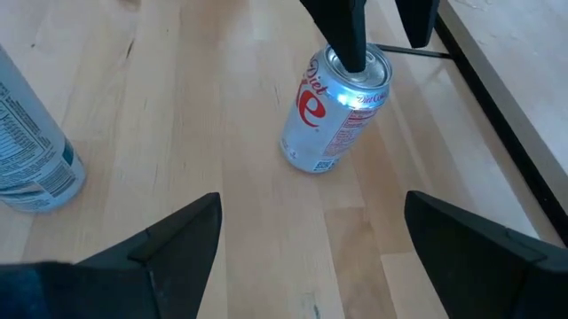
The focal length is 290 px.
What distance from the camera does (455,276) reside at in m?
0.080

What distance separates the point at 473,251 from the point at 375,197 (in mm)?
233

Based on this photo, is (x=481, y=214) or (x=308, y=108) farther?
(x=481, y=214)

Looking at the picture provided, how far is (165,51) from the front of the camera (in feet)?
1.102

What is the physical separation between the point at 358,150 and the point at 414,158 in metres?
0.073

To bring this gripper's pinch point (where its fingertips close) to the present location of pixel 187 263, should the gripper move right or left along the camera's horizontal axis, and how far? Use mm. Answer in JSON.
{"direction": "left", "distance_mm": 37}

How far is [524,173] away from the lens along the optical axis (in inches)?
14.64

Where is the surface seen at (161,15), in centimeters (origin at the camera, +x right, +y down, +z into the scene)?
(-15.9, -18.6, 36.7)

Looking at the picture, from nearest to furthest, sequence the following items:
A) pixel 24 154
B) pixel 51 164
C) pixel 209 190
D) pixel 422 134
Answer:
pixel 24 154 < pixel 51 164 < pixel 209 190 < pixel 422 134

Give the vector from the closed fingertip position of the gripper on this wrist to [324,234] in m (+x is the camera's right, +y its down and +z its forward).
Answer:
(0.026, 0.050, 0.156)

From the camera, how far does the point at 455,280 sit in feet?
0.262

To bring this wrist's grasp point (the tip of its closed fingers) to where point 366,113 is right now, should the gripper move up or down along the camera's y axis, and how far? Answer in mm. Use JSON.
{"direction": "up", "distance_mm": 54}

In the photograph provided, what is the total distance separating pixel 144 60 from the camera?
0.322 meters

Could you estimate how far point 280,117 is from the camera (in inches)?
12.80

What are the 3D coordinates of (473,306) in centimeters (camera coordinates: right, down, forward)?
(4.9, 3.8, 7.3)

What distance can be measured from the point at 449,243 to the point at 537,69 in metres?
0.220

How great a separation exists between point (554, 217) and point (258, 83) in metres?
0.388

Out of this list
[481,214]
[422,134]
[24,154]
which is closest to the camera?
[24,154]

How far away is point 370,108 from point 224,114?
15.9 cm

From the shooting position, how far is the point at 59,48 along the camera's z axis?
303 mm

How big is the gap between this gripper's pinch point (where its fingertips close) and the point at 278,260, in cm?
15.0

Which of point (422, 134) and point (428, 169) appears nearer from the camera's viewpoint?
point (428, 169)

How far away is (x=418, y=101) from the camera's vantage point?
1.310 ft

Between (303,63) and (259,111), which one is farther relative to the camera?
(303,63)

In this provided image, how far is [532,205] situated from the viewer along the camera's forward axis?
348 mm

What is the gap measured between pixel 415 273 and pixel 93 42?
41.3cm

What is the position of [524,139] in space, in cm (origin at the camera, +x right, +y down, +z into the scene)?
(15.6, -1.4, 18.5)
